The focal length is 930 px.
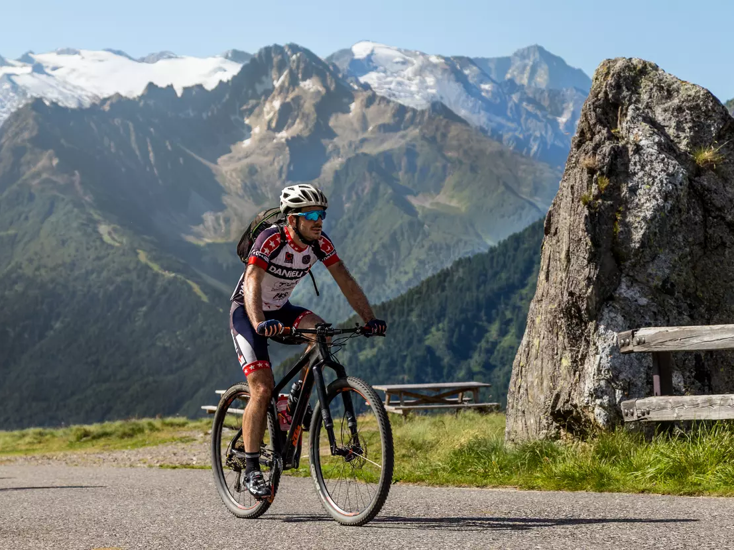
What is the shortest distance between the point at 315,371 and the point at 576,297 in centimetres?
548

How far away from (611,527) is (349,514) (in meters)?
1.84

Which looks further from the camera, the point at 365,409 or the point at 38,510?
the point at 38,510

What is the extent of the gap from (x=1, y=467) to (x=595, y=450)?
1527 centimetres

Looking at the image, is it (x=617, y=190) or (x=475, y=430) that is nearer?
(x=617, y=190)

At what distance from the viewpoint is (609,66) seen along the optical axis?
13.7 metres

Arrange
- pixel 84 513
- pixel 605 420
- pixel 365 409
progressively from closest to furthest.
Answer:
pixel 365 409 < pixel 84 513 < pixel 605 420

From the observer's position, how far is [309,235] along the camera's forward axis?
284 inches

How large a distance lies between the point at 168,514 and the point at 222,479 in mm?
575

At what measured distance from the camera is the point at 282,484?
39.4ft

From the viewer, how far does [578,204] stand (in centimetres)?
1236

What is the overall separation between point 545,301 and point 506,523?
19.8 feet

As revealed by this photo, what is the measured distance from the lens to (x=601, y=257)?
11.7 meters

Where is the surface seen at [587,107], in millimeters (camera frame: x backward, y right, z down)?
(-13646, 3231, -2467)

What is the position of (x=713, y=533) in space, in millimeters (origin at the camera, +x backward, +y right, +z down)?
(-5949, 2217, 1656)

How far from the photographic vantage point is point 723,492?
825 cm

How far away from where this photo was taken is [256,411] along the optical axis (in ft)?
24.1

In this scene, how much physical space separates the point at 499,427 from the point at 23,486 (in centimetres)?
749

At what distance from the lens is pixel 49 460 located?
2421 centimetres

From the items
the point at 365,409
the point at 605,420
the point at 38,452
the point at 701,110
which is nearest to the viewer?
the point at 365,409

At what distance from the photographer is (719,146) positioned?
1263 centimetres

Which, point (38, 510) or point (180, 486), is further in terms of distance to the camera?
point (180, 486)

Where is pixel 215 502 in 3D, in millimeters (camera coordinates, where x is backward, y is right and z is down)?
(-9151, -1494, 2251)
